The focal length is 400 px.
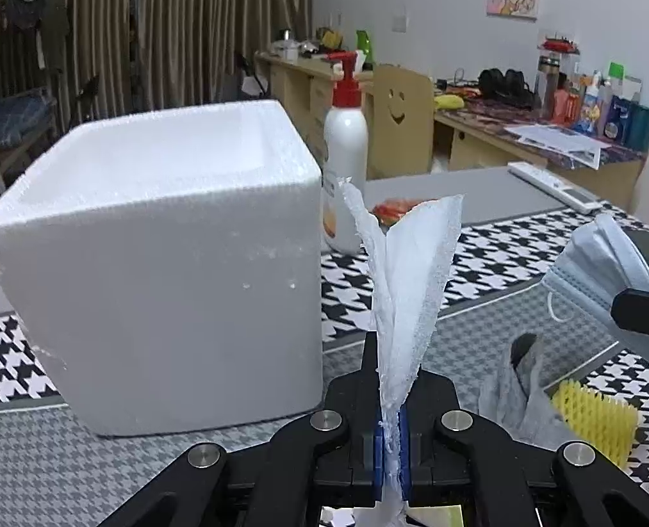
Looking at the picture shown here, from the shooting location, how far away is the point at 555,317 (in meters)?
0.311

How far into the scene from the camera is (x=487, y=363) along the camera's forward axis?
0.906 ft

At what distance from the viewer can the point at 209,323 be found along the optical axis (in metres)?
0.186

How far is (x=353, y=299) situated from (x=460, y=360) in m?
0.109

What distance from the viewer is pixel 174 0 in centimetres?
273.4

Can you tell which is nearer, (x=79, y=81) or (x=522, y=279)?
(x=522, y=279)

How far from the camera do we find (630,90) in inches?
34.64

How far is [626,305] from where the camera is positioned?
13.0cm

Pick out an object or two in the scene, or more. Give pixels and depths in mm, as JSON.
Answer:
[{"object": "white foam box", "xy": [162, 269], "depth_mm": 163}, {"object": "grey sock", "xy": [521, 403], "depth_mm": 222}, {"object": "yellow sponge", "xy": [594, 419], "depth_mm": 205}, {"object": "white tissue", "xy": [412, 288], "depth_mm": 89}]

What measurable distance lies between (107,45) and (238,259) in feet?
12.282

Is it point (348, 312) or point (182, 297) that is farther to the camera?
point (348, 312)

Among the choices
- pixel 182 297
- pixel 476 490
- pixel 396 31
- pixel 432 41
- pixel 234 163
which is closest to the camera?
pixel 476 490

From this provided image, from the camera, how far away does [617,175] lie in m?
0.869

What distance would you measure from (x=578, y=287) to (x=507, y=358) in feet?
0.434

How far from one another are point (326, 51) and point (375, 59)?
47.6 cm

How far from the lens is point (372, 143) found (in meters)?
1.427

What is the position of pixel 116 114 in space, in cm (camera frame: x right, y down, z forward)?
(-198.1, -130.7, 310.5)

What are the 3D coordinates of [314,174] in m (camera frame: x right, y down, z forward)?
(-0.004, -0.037, 0.163)
